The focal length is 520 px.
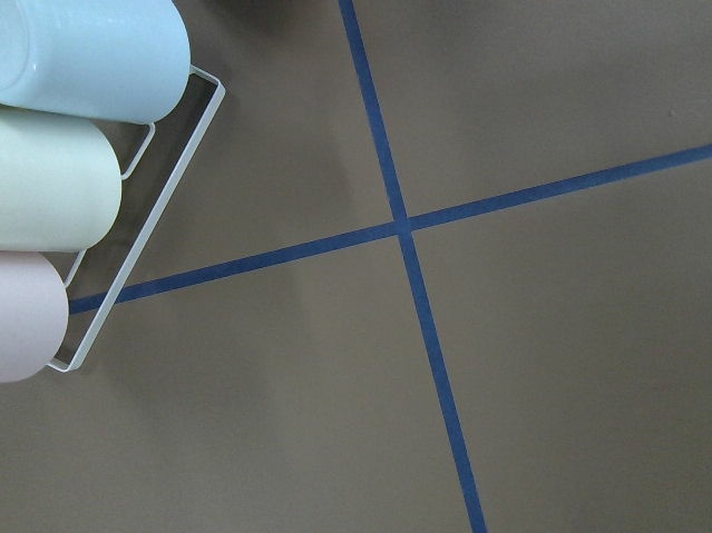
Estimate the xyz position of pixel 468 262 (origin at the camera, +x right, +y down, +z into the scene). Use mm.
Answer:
(80, -3, 369)

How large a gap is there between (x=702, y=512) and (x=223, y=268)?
378mm

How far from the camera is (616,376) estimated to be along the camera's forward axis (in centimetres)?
36.3

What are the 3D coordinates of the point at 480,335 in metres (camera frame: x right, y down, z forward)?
(0.088, 0.049, 0.366)

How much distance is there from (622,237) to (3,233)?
37.6cm

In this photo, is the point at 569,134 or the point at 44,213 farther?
the point at 569,134

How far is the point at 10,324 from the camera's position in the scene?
250 millimetres

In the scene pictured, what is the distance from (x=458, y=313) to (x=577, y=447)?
0.125m

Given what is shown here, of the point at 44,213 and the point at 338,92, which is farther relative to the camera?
the point at 338,92

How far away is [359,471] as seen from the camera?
362mm

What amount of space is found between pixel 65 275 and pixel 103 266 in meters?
0.028

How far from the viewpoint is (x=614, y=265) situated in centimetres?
36.8

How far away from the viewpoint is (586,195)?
14.58 inches

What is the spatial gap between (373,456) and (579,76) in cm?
31.0

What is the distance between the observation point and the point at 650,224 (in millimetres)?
369

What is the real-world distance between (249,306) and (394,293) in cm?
10.4

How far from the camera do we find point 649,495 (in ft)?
1.177

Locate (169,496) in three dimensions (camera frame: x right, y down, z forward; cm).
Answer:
(-13.1, 16.2, 36.2)

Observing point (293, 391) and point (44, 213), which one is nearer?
point (44, 213)

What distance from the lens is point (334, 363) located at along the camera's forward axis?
36.6 cm

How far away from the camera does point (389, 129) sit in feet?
1.229
